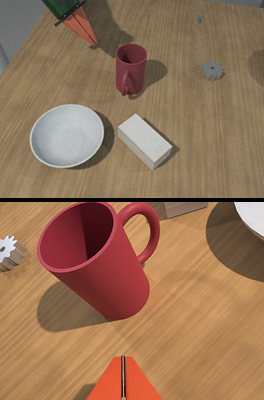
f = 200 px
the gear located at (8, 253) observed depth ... 30.4cm
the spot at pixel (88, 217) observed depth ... 17.7cm
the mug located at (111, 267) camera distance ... 14.9cm
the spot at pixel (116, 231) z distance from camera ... 14.0cm
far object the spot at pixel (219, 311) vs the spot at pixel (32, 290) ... the spot at pixel (32, 290)
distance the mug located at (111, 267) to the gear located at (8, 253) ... 23.8cm
